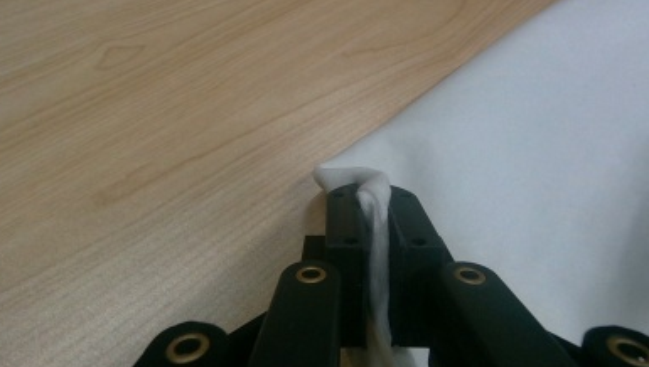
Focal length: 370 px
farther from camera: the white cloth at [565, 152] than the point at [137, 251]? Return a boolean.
true

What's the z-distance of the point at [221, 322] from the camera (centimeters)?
about 10.6 centimeters

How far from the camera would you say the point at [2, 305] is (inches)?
about 4.0 inches

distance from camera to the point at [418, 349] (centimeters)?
about 8.4 centimeters

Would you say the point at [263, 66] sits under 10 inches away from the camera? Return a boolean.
true

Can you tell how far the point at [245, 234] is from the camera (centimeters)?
about 12.0 centimeters

